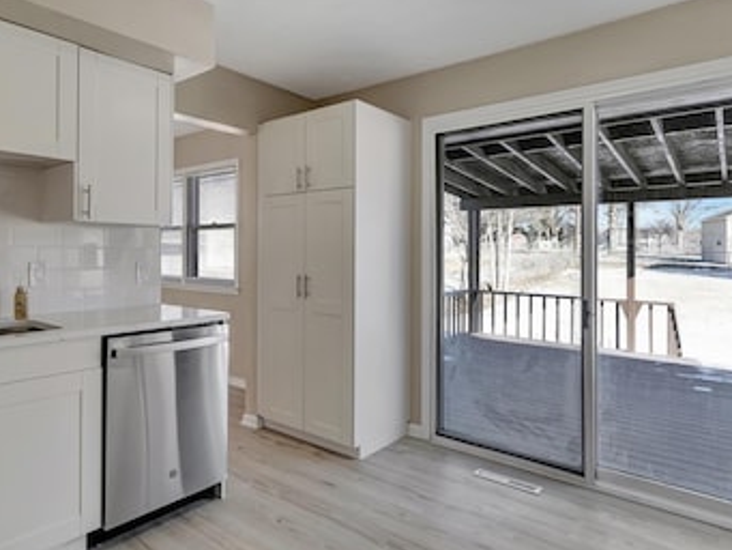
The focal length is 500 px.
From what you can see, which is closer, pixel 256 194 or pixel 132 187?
pixel 132 187

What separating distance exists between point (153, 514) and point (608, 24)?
3.48 metres

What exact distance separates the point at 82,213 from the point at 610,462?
308 centimetres

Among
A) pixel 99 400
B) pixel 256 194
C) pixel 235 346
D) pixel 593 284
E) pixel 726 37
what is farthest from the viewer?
pixel 235 346

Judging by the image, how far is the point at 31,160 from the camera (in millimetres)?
2086

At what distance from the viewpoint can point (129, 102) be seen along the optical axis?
2348 mm

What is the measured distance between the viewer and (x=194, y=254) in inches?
198

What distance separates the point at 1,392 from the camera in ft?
5.68

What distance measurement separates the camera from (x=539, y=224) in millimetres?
3303

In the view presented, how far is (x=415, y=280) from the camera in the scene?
3622mm

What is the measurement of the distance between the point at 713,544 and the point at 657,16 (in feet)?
8.38

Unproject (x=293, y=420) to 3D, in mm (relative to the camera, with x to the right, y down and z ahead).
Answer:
(-535, 975, 3479)

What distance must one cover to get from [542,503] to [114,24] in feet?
10.3

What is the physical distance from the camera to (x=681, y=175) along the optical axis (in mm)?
2842

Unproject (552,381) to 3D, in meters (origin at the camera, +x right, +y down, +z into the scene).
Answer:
(1.15, 0.65, 3.42)

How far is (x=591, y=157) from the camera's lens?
295 cm

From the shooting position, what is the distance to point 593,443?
3033mm

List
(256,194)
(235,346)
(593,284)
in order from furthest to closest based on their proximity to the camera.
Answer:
(235,346) → (256,194) → (593,284)

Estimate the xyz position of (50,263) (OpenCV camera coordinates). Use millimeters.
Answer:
(-1630, -67, 2377)

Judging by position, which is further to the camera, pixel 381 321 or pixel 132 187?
pixel 381 321

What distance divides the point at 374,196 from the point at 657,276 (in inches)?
65.0

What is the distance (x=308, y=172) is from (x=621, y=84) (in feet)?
6.08
